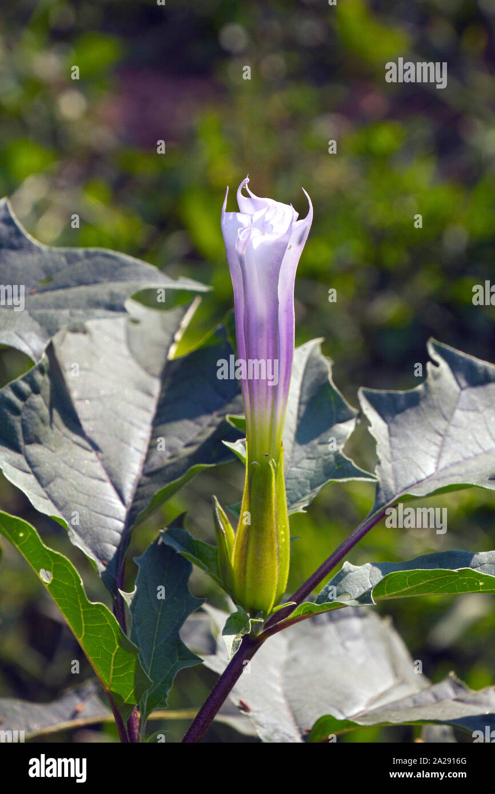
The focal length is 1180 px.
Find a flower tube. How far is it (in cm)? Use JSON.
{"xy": [263, 384], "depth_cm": 22.9}
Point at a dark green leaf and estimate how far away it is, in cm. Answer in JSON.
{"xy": [161, 620], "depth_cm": 24.9}
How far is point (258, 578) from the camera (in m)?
0.236
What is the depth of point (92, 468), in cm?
27.2
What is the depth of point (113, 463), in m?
0.277
